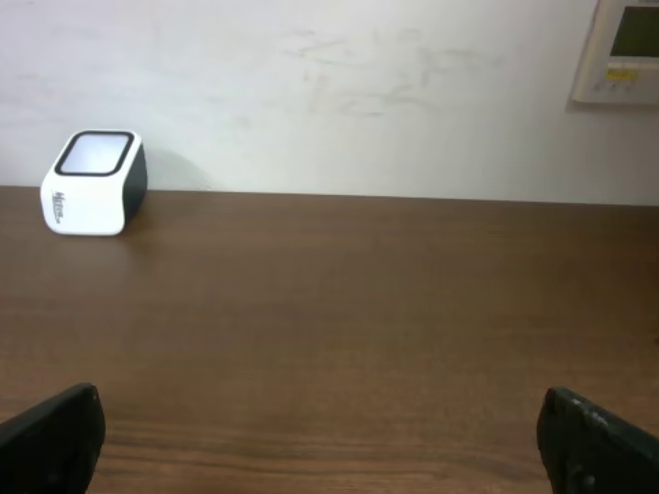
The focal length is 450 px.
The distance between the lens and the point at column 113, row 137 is 53.5 centimetres.
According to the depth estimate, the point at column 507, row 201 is 64.4 centimetres from the camera.
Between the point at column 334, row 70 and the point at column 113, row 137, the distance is 28.5 centimetres.
